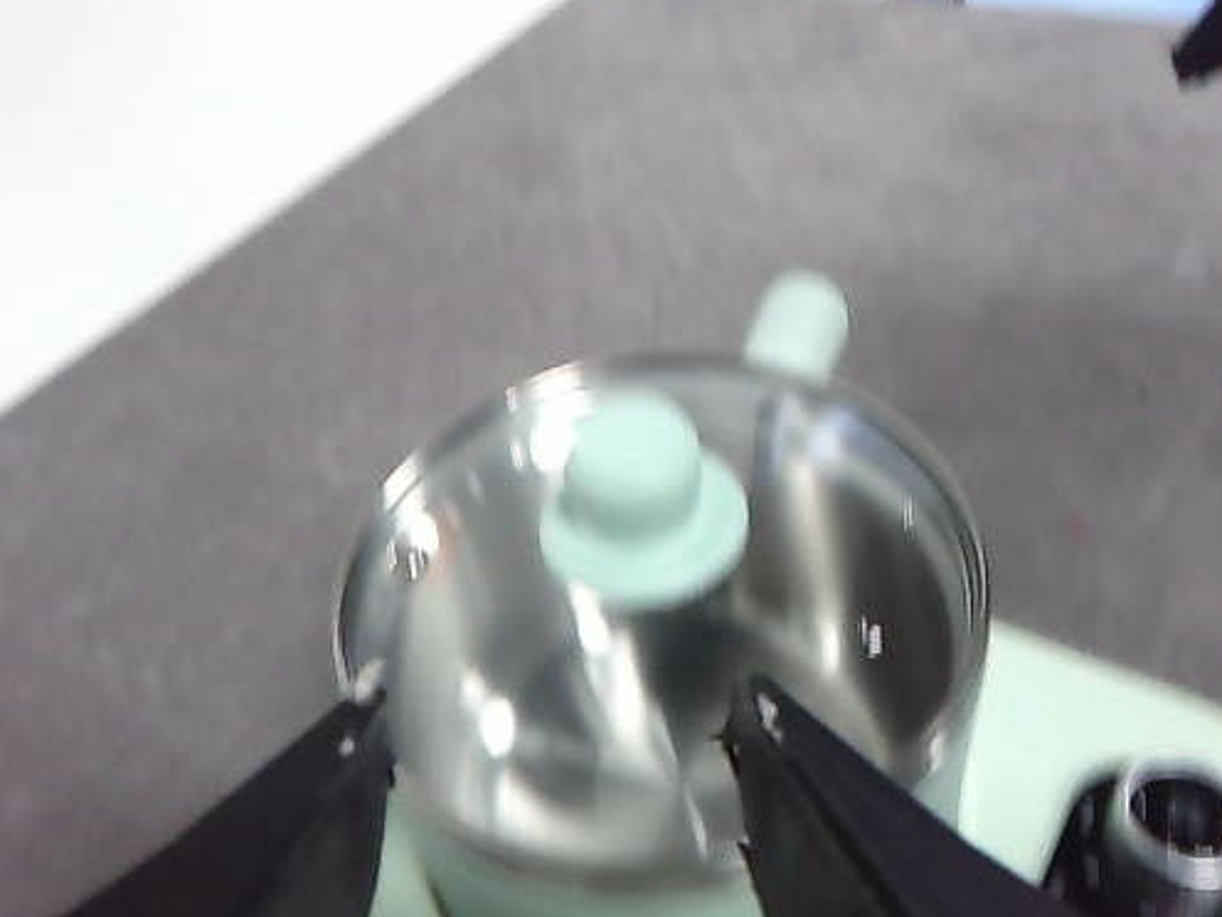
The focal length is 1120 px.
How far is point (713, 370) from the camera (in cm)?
32.1
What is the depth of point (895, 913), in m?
0.076
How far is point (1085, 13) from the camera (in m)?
0.762
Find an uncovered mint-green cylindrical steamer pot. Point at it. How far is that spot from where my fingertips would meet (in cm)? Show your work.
Where the fingertips would meet: at (571, 716), depth ≈ 12.3 cm
Uncovered mint-green cylindrical steamer pot: at (639, 531), depth ≈ 24.9 cm
Forward = object depth − fingertip depth = 24.9 − 12.3 = 12.6 cm
Right of the fingertips ≈ 1.6 cm
Down from the fingertips ≈ -1.1 cm
Total distance = √(forward² + right² + down²) = √(12.6² + 1.6² + (-1.1)²) = 12.7 cm
